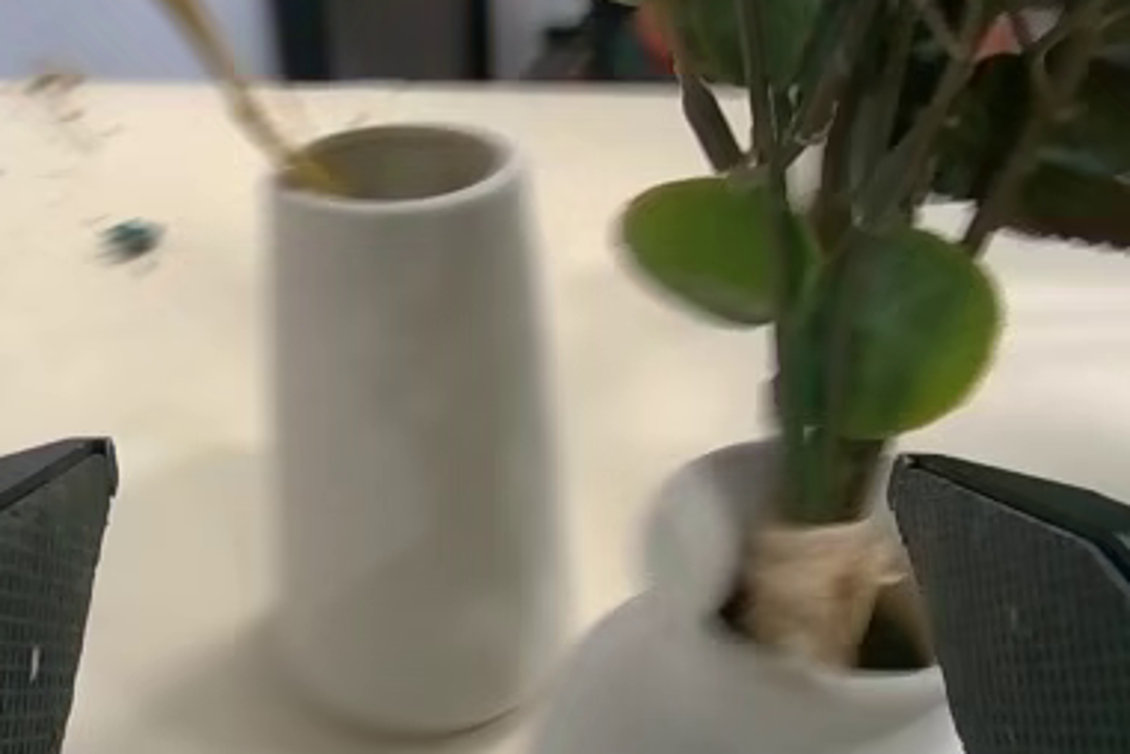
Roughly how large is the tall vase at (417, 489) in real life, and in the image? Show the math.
Actual span ≈ 15.0 cm
Endpoints: (414, 128), (420, 731)
Span in the image = √((420 - 414)² + (731 - 128)²) = 603 px
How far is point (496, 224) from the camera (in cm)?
25.5
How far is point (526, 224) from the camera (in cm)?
26.5
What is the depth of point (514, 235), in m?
0.26
